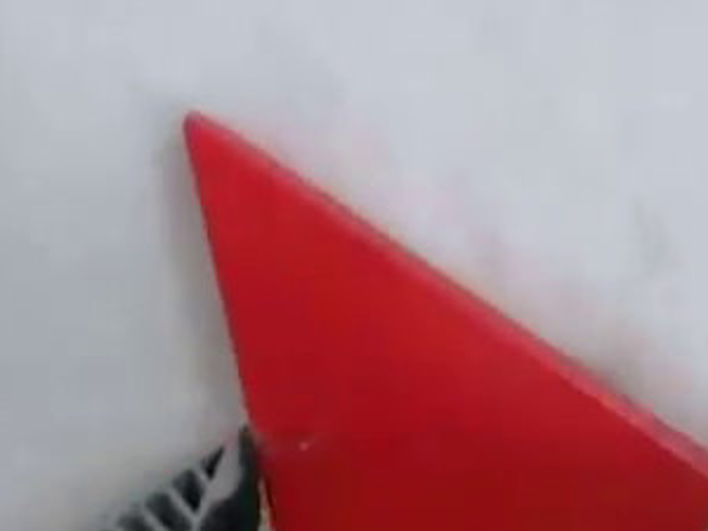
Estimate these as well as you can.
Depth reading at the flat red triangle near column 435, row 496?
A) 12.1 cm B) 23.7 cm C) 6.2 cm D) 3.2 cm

A

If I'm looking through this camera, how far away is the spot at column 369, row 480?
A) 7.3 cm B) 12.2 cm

B

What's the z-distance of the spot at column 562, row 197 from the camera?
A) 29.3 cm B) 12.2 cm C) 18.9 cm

B

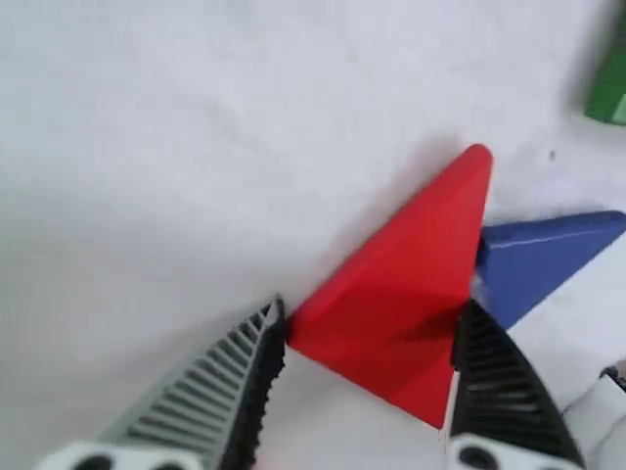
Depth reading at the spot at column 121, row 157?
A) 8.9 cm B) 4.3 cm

A

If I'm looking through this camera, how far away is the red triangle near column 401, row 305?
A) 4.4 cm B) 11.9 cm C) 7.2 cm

B

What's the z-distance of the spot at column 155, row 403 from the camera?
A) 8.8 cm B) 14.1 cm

A

